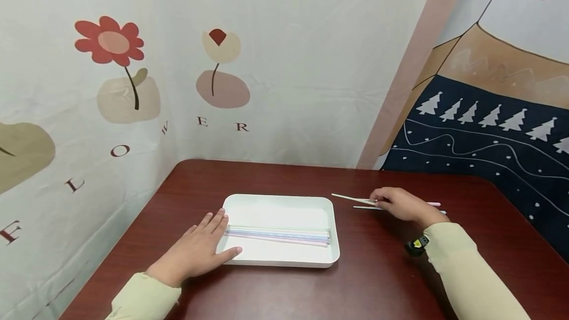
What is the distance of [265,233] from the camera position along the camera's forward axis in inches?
21.17

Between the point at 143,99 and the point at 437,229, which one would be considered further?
the point at 143,99

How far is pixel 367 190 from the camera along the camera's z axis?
0.666 meters

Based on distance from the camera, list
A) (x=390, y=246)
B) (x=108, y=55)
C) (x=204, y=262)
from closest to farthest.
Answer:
1. (x=204, y=262)
2. (x=108, y=55)
3. (x=390, y=246)

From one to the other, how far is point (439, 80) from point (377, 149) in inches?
9.62

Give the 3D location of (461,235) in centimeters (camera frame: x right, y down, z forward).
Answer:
(31.9, 15.1, 40.6)

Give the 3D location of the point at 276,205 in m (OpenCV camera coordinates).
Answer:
(-0.020, 0.128, 0.593)

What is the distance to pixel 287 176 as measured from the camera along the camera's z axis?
0.728 meters

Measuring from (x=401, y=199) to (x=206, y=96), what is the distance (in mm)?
556

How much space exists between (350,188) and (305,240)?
23.4 cm

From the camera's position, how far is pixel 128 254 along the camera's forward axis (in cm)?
51.8

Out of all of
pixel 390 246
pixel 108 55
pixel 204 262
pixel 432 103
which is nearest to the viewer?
pixel 204 262

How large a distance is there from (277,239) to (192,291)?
0.194 meters

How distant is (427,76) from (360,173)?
34.5 cm

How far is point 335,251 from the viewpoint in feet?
1.670

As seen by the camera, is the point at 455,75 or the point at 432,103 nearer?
the point at 455,75

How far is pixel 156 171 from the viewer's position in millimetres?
636

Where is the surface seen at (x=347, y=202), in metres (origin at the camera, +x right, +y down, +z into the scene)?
(0.171, 0.130, 0.624)

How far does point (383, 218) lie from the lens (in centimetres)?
59.6

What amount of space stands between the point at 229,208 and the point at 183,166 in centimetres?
27.0

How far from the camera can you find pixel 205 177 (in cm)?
70.7

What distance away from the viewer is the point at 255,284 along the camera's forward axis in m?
0.454

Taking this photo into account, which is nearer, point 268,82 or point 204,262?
point 204,262
